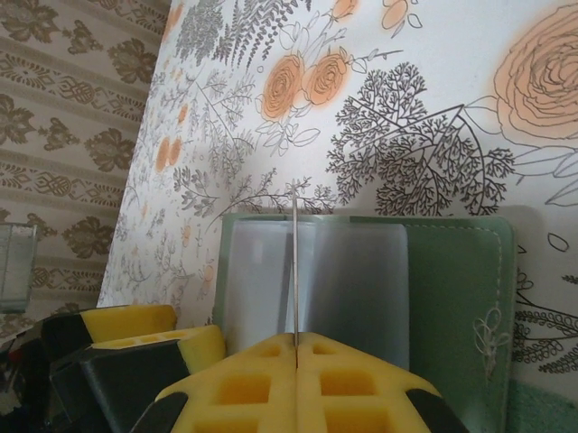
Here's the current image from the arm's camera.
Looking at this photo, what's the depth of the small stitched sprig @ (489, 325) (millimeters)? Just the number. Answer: 95
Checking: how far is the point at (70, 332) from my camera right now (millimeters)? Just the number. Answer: 230
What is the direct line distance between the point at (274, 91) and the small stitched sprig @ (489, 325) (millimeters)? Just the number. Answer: 173
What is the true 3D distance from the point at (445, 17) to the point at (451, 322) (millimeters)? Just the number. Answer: 107
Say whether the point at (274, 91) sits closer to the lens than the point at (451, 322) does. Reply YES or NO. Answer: NO.
